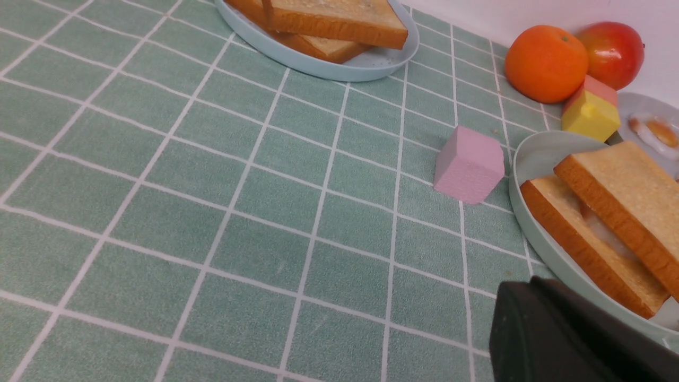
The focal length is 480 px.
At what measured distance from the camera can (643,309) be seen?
306 millimetres

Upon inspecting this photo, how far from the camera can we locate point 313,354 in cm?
22.7

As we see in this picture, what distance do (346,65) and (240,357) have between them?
10.22 inches

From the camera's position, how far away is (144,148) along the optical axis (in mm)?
274

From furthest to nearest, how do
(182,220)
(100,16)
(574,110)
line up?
(574,110) > (100,16) > (182,220)

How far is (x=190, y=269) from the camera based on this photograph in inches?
9.22

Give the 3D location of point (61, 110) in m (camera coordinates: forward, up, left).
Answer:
(0.273, 0.049, 0.159)

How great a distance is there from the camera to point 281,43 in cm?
36.2

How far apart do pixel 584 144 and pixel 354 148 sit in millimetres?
221

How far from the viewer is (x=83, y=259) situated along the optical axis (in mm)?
220

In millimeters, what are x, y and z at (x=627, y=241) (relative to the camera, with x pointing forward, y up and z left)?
(315, -29, -186)

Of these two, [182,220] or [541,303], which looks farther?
[182,220]

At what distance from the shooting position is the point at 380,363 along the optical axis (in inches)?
9.27

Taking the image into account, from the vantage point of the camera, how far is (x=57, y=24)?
1.046 ft

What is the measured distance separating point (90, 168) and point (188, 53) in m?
0.13

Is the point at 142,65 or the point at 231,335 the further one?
the point at 142,65

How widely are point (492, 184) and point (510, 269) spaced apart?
0.06 m
